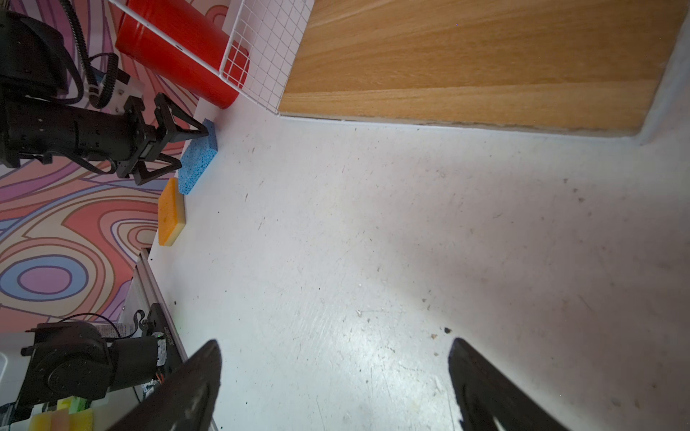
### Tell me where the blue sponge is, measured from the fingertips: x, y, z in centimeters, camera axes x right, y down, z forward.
(-22.2, -15.5, 32.6)

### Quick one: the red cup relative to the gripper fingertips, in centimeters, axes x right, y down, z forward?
(-20.5, -29.7, 23.2)

